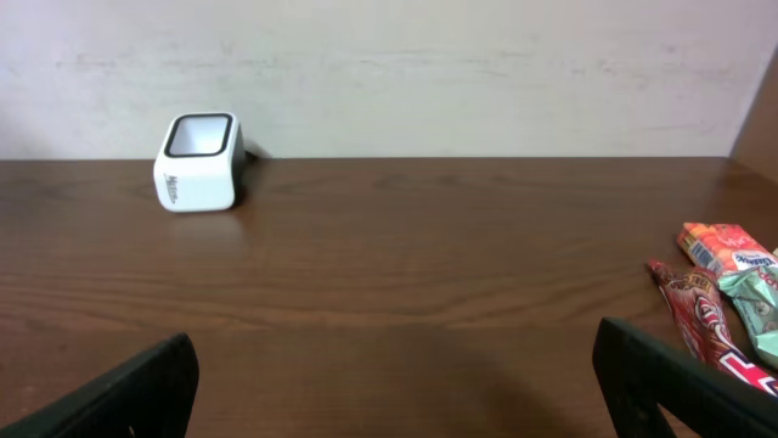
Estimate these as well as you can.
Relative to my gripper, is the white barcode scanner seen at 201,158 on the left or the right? left
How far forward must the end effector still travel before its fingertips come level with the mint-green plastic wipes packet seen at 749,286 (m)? ~0.201 meters
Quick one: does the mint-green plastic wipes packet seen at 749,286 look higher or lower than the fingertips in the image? higher
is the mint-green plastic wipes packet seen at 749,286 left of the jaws no
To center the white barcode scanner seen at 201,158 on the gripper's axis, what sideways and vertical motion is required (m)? left by 0.217 meters, down by 0.056 meters
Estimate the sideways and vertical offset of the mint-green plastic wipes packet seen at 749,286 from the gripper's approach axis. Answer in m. right by 0.300 meters, down by 0.115 meters
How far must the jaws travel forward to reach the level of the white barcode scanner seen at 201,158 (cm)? ~37.0 centimeters
